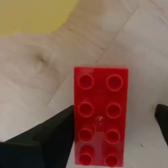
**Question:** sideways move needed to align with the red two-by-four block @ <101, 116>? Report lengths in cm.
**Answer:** 1.2 centimetres left to line up with the red two-by-four block @ <101, 116>.

